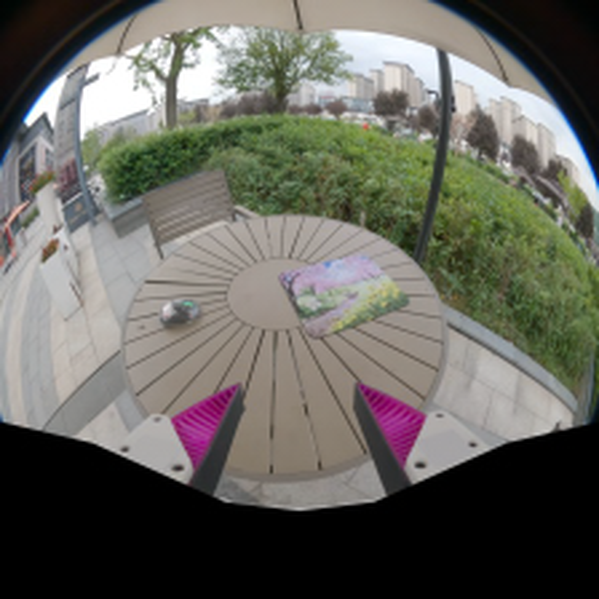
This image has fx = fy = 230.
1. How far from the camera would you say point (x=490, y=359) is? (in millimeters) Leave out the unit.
1244
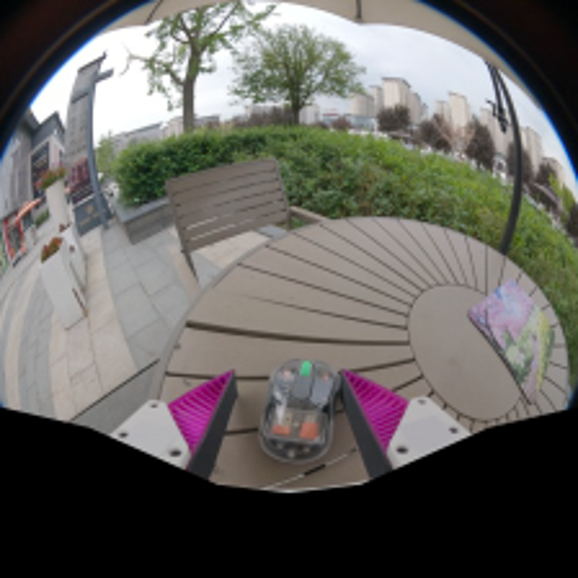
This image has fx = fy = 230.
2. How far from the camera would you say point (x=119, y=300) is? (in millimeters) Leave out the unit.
1523
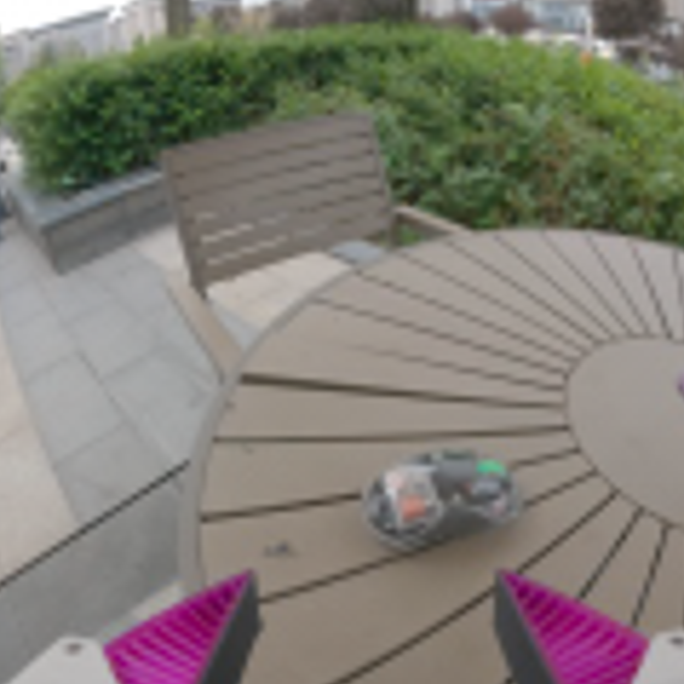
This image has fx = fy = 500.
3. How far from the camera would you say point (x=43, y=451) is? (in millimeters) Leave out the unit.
1520
